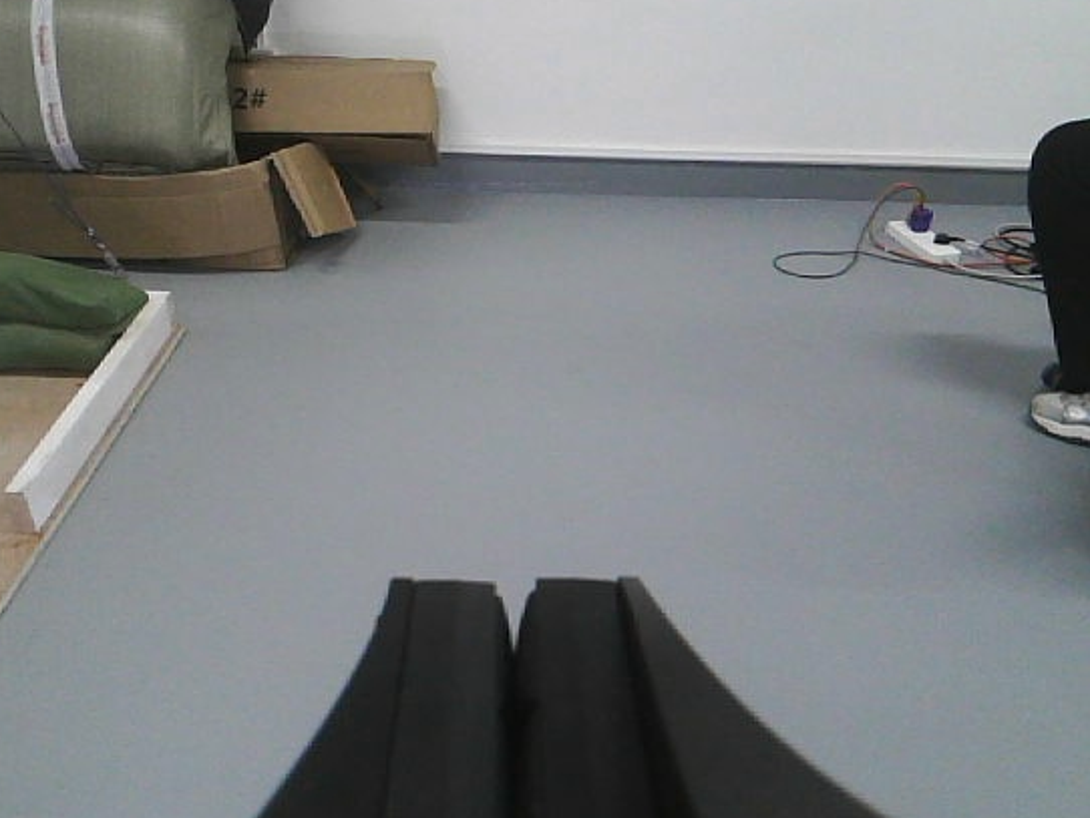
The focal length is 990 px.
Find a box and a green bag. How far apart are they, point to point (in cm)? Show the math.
Box: at (369, 109), depth ≈ 238.8 cm
Green bag: at (7, 288), depth ≈ 180.8 cm
Gap in the image plane ≈ 74.8 cm
Depth gap = 238.8 - 180.8 = 58.0 cm
Straight-line distance = √(gap in the image plane² + depth gap²) = √(74.8² + 58.0²) = 94.7 cm
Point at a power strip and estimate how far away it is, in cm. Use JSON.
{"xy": [920, 244], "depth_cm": 245.3}
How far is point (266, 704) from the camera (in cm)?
124.2
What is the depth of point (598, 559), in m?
1.482
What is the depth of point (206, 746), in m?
1.185
